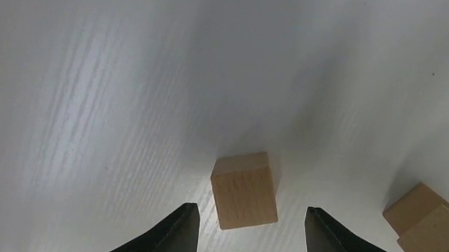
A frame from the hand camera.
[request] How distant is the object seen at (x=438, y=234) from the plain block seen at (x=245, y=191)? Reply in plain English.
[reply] My estimate is 0.094 meters.
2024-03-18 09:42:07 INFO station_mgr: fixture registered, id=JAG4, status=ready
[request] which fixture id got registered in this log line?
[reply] The registered fixture id is JAG4.
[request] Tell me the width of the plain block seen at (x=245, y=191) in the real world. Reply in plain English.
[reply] Approximately 0.029 meters.
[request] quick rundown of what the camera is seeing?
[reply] A pale grey surface with a tan block near the lower middle and more of the same tan colour at the right edge. Two dark gripper fingertips poke in from the bottom. Soft shadows and reflections fall across the surface.
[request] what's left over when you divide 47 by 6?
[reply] The remainder is 5, since 6 times 7 is 42.
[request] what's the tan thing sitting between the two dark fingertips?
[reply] a plain block
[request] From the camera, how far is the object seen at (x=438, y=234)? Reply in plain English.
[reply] Approximately 0.166 meters.
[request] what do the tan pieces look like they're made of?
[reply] wood, by the look of it
